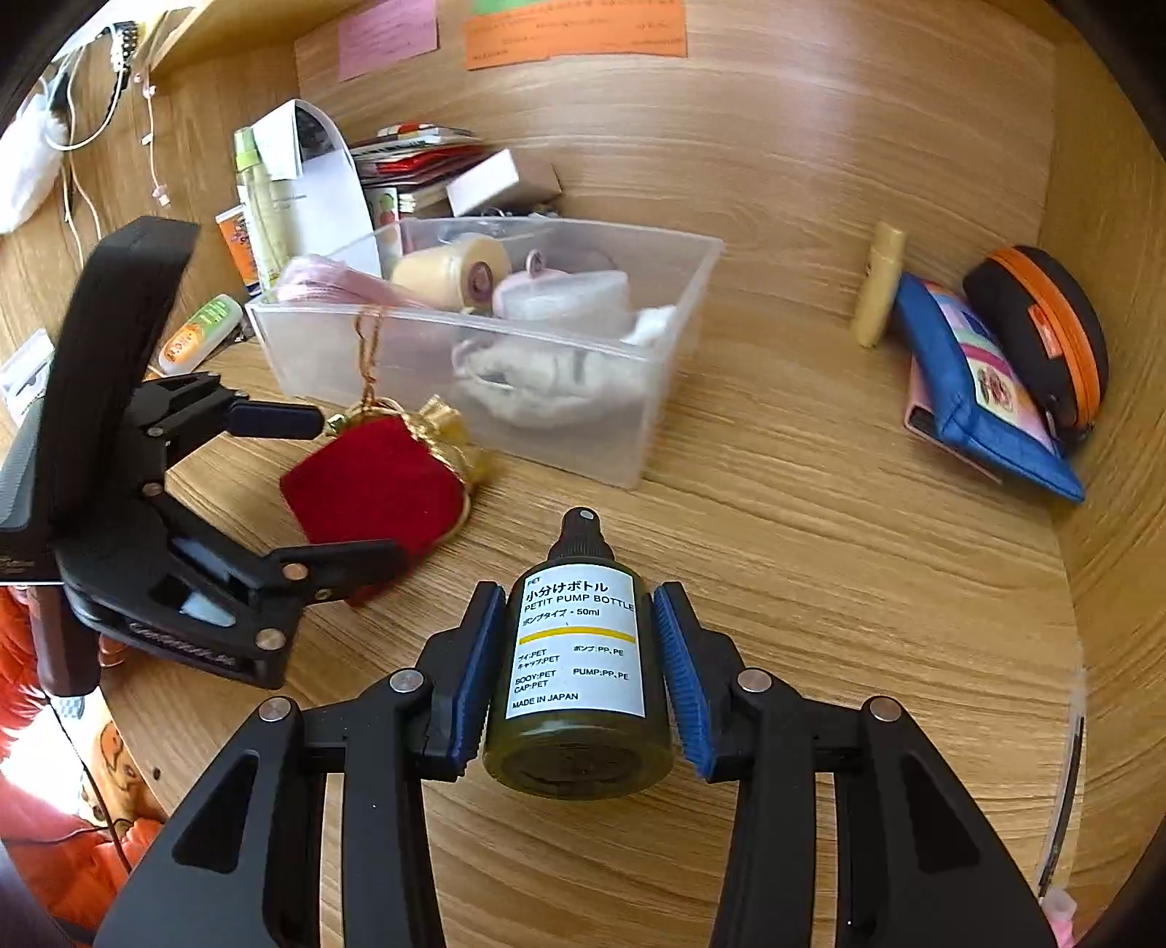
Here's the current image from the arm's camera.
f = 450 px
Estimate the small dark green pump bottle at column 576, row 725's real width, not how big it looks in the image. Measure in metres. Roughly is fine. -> 0.03
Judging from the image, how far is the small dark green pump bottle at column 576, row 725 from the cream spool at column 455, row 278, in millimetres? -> 262
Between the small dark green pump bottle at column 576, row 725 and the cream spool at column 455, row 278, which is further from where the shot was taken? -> cream spool
